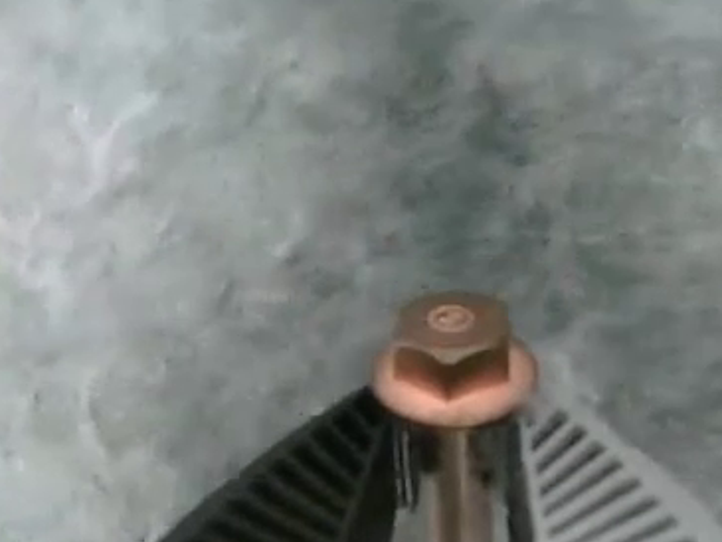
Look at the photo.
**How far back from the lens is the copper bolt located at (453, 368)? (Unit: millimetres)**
117 millimetres

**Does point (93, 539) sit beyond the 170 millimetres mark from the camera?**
yes

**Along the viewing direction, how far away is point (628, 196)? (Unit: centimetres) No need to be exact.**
16 centimetres

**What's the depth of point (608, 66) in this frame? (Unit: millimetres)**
153 millimetres

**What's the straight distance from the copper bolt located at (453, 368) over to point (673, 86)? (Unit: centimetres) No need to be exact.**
7 centimetres

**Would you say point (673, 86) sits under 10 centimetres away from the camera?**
no

